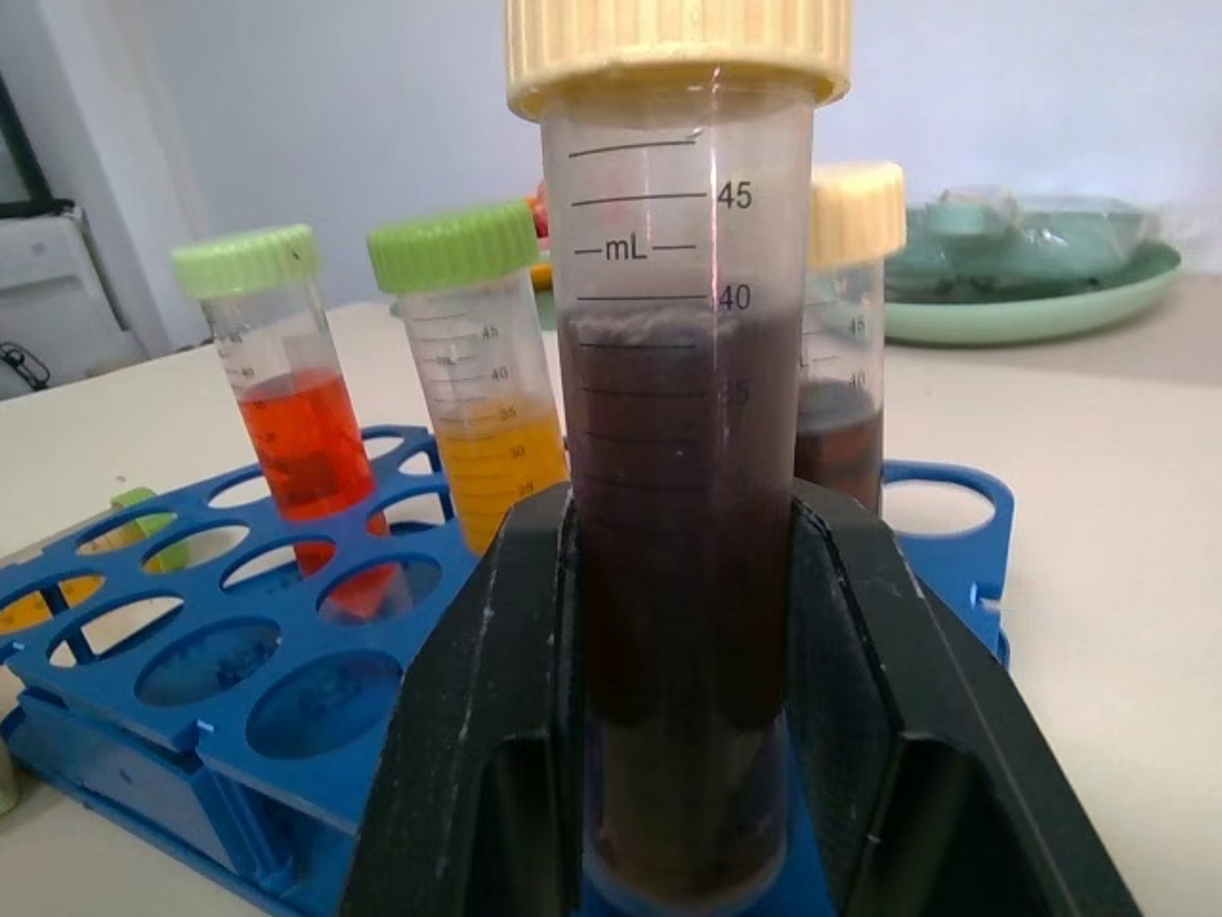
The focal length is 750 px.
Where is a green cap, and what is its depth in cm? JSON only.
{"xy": [482, 243], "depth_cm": 14.6}
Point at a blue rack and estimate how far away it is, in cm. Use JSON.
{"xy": [222, 734], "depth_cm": 13.0}
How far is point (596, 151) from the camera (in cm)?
6.9
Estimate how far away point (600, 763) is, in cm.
8.9
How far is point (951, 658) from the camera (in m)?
0.062
